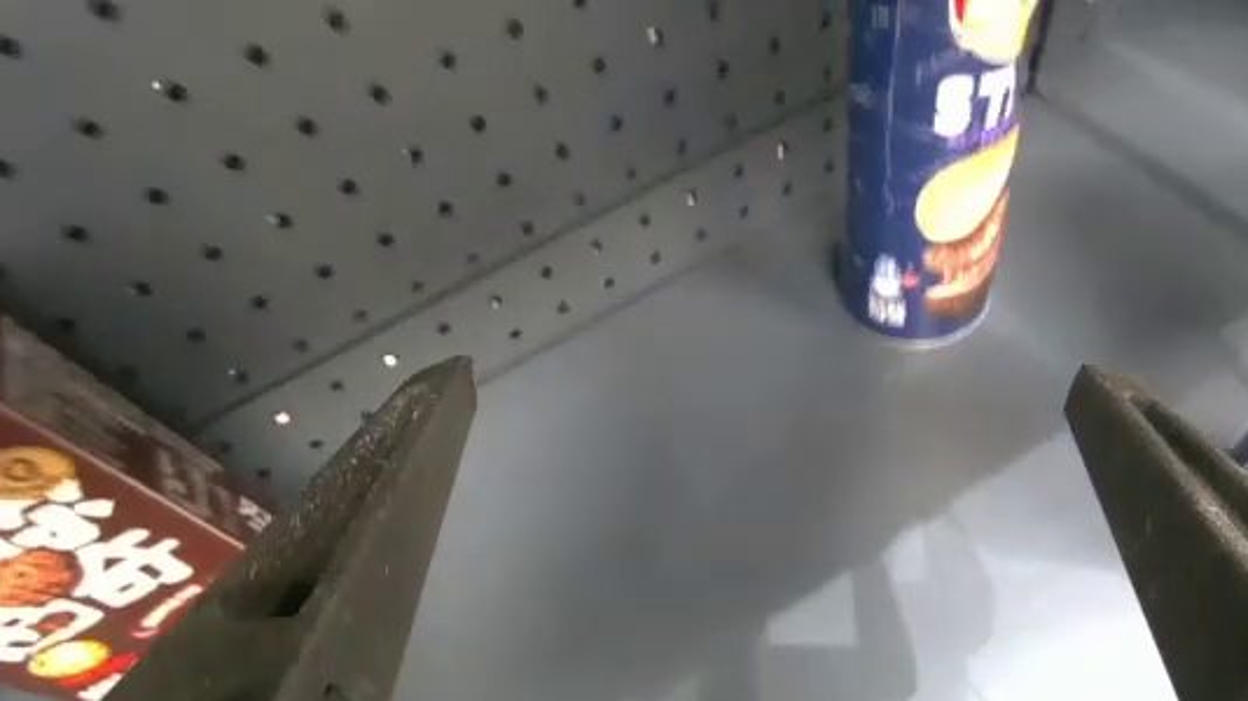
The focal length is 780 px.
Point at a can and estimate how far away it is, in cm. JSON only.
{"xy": [936, 47], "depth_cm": 21.4}
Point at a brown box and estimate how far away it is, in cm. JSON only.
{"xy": [111, 524], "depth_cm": 23.1}
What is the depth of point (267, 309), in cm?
27.1
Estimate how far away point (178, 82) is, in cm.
21.0
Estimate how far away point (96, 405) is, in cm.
23.2
